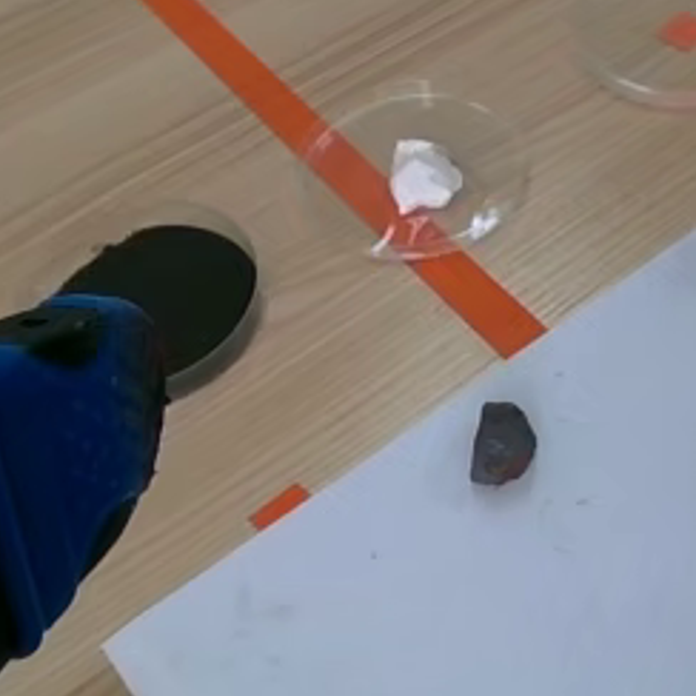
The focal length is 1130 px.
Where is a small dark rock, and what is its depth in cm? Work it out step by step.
Pixel: (503, 446)
Edge pixels: (503, 403), (503, 483)
Size in the image = 483 - 403 = 80 px
True size ≈ 2.5 cm
Depth = focal length * true size / size in the image = 1130 * 2.5 / 80 = 35.3 cm
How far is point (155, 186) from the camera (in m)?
0.453
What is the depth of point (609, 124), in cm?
46.2
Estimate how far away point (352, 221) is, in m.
0.436
